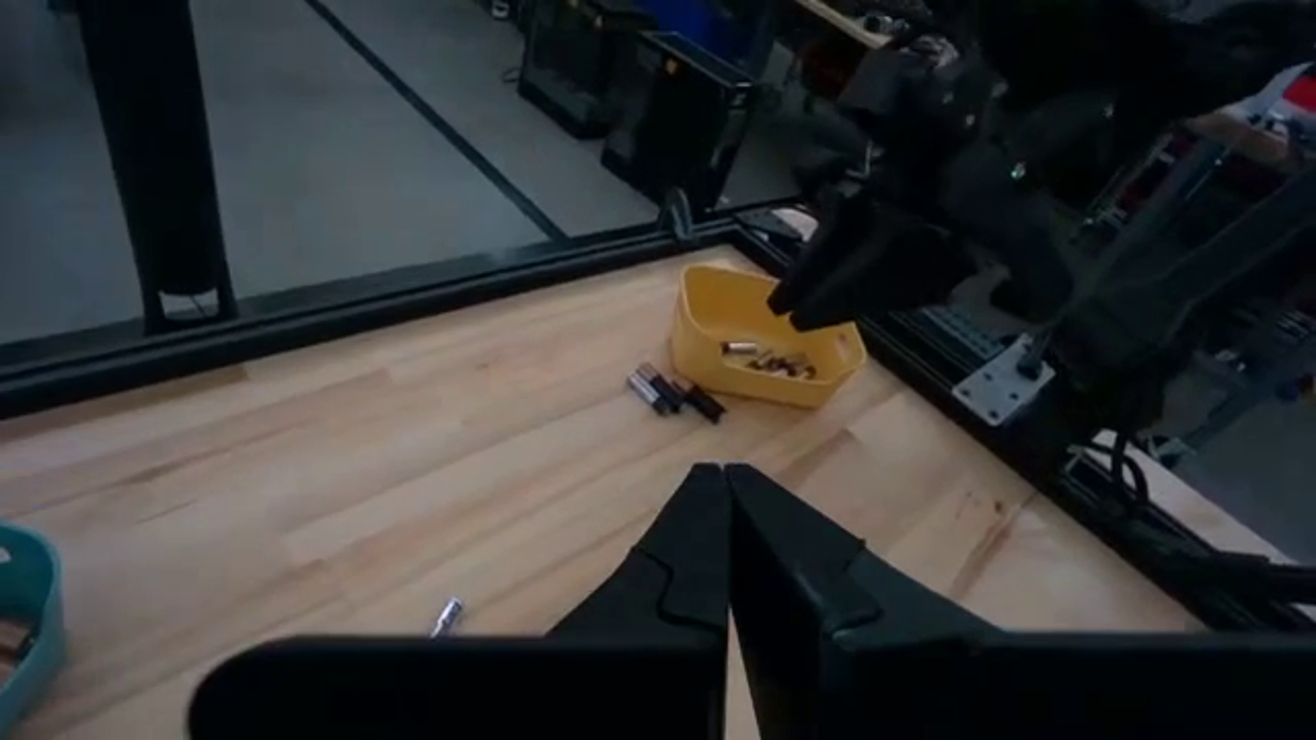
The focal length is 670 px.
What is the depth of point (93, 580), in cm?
30.6
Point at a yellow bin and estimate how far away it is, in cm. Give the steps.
Position in the image: (724, 315)
Endpoints: (675, 321), (865, 356)
Span in the image = sqrt((865 - 675)^2 + (356 - 321)^2) = 193 px
Real span ≈ 16.1 cm
Distance from the camera = focal length * real span / span in the image = 670 * 16.1 / 193 = 55.9 cm
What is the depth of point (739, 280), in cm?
57.8
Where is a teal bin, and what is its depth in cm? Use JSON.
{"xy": [29, 558], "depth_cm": 26.0}
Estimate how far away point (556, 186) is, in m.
2.446
